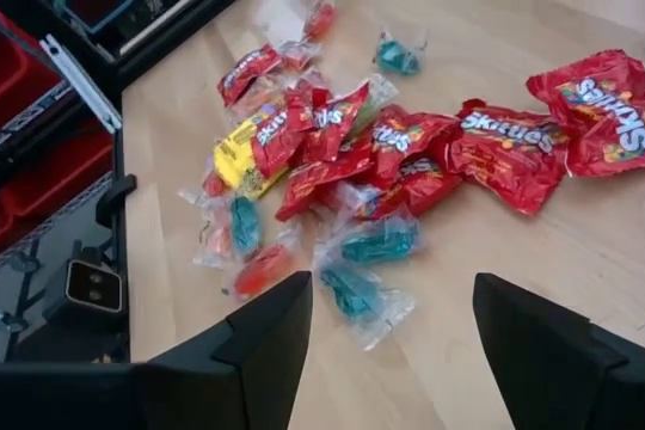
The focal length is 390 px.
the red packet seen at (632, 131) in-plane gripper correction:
Right by 13 centimetres; up by 3 centimetres
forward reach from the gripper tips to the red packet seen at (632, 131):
11 centimetres
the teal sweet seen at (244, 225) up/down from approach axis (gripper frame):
Down by 5 centimetres
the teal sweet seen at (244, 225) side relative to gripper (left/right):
Left
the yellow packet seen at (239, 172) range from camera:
33 centimetres
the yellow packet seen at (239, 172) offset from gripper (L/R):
Left by 11 centimetres
